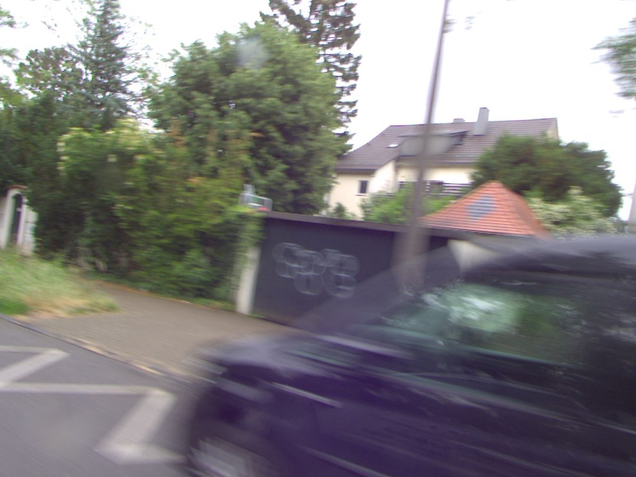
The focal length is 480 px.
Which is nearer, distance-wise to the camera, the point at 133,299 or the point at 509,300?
the point at 509,300

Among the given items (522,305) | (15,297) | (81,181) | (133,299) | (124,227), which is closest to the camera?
(522,305)

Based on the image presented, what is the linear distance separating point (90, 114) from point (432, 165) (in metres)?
21.3

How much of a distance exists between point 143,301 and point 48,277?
6.97ft

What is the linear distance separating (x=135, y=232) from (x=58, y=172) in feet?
12.7

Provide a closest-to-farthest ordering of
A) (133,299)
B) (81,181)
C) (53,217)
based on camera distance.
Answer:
(133,299), (81,181), (53,217)

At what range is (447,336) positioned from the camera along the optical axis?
3.44m

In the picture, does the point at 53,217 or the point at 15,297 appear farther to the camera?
the point at 53,217

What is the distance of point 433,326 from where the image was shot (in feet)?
11.2

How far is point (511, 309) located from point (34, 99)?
22333 millimetres

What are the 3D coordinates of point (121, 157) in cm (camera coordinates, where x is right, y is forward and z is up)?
(-507, 1290, 201)

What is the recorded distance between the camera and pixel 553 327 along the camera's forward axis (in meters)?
1.79

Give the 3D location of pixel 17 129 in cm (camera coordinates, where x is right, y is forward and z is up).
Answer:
(-1173, 1974, 408)

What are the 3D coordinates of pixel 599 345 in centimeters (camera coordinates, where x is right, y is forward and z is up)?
(101, 164, -37)

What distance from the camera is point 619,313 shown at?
1.66 meters

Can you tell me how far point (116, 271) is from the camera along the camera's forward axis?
1420 cm

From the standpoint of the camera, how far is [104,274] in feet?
47.4

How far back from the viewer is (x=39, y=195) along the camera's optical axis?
16089 millimetres

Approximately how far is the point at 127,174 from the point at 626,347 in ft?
42.0

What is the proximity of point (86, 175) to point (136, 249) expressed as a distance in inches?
114

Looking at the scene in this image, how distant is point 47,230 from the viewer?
16.1 meters

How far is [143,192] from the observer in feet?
40.9

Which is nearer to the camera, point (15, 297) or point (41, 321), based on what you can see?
point (41, 321)
